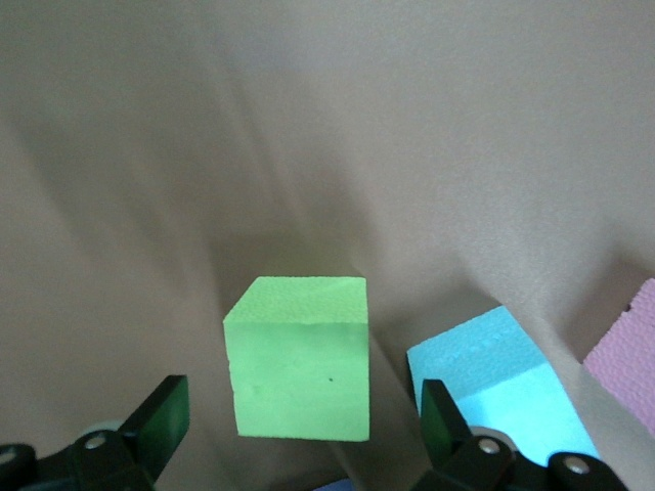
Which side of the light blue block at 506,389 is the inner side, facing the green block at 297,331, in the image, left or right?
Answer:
left
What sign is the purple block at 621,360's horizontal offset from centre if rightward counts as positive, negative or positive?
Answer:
positive
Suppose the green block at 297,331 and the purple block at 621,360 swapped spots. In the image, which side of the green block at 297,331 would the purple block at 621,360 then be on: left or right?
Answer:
left
